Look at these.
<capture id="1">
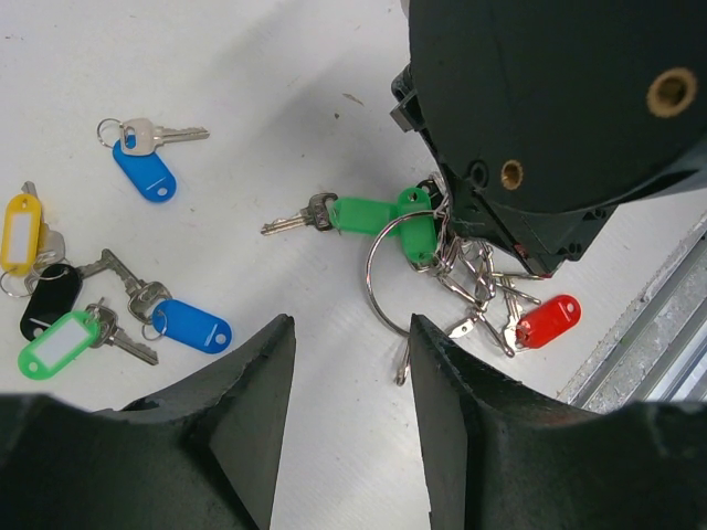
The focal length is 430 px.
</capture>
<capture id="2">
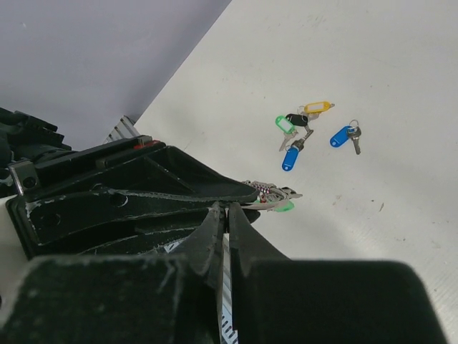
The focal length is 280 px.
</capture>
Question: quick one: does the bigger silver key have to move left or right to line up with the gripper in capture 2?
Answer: left

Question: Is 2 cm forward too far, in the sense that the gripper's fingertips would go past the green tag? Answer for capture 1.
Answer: no

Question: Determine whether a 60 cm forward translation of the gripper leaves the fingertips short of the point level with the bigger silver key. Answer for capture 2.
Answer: no

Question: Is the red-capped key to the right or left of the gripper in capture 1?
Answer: right

